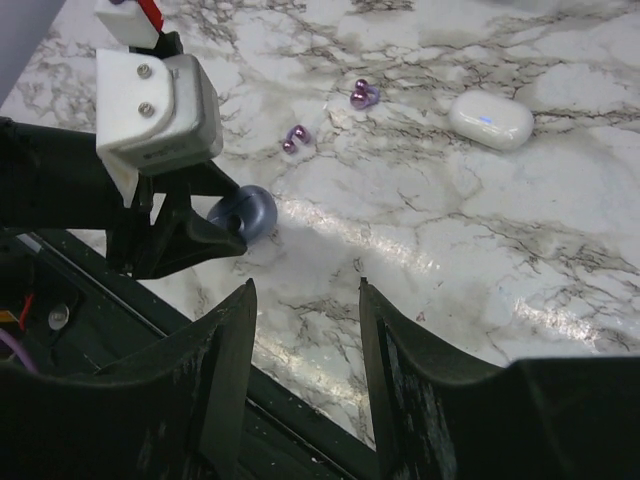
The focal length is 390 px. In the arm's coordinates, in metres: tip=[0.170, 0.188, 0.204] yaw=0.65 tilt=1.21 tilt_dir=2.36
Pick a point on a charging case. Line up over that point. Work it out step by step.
Charging case: pixel (494, 120)
Spot straight below the gripper: (394, 332)
Gap right in the image ~ 0.095 m
Gap up in the image ~ 0.159 m
Image right, in the arm's axes = (cos(yaw), sin(yaw)) = (cos(0.65), sin(0.65)) = (0.796, 0.605)
Image up, in the arm's axes = (-sin(yaw), cos(yaw)) = (-0.605, 0.796)
Move = gap right * image right + gap up * image up = 0.095 * (0.796, 0.605) + 0.159 * (-0.605, 0.796) = (-0.021, 0.184) m
Goal = tip + move = (0.170, 0.188) + (-0.021, 0.184) = (0.149, 0.372) m
Length of the move = sqrt((-0.021)**2 + 0.184**2) = 0.185 m
Lined up before moving (within 0.02 m)? 0.185 >= 0.02, so no
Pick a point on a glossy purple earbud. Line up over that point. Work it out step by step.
Glossy purple earbud: pixel (365, 95)
Spot straight below the gripper: (394, 332)
Gap right in the image ~ -0.009 m
Gap up in the image ~ 0.216 m
Image right, in the arm's axes = (cos(yaw), sin(yaw)) = (cos(0.65), sin(0.65)) = (0.796, 0.605)
Image up, in the arm's axes = (-sin(yaw), cos(yaw)) = (-0.605, 0.796)
Move = gap right * image right + gap up * image up = -0.009 * (0.796, 0.605) + 0.216 * (-0.605, 0.796) = (-0.138, 0.166) m
Goal = tip + move = (0.170, 0.188) + (-0.138, 0.166) = (0.032, 0.354) m
Length of the move = sqrt((-0.138)**2 + 0.166**2) = 0.216 m
Lined up before moving (within 0.02 m)? 0.216 >= 0.02, so no
